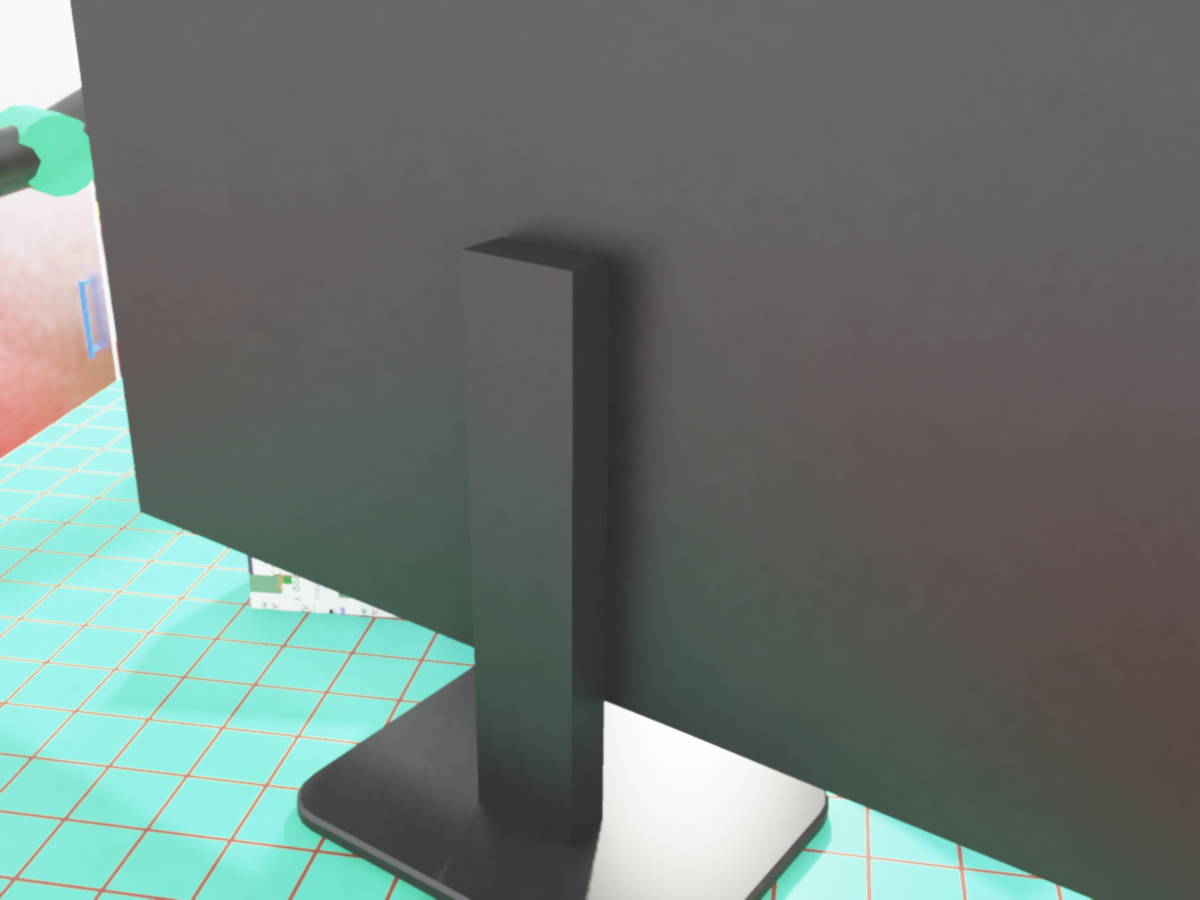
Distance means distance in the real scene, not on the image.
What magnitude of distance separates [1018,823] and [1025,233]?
8.68 inches

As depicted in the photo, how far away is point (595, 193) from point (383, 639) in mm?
370

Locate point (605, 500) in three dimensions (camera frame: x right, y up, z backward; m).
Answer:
(0.002, -0.021, -0.560)

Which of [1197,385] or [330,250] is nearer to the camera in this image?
[1197,385]

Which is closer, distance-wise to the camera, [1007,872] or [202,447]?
[1007,872]

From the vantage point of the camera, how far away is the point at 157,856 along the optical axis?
0.614 m

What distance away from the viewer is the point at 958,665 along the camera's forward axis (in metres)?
0.489

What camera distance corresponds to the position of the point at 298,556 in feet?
2.302

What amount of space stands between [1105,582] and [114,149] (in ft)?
1.707

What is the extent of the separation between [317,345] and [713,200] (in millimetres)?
238

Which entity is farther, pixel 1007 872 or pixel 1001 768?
pixel 1007 872

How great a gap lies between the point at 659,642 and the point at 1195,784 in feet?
0.708

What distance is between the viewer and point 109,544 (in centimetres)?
90.1

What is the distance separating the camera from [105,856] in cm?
61.3

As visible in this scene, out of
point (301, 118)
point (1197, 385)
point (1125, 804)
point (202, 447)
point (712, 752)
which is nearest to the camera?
point (1197, 385)

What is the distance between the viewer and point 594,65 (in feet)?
1.635

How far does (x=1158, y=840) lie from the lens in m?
0.464

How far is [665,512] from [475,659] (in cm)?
12.3

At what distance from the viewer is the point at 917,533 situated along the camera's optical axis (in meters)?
0.481

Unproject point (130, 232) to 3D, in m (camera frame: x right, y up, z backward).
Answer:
(-0.246, 0.114, -0.698)

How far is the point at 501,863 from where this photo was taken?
0.597 meters

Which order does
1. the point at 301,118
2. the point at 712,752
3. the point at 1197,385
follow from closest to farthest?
the point at 1197,385
the point at 301,118
the point at 712,752

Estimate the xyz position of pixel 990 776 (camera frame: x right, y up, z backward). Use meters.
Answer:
(0.145, -0.122, -0.496)
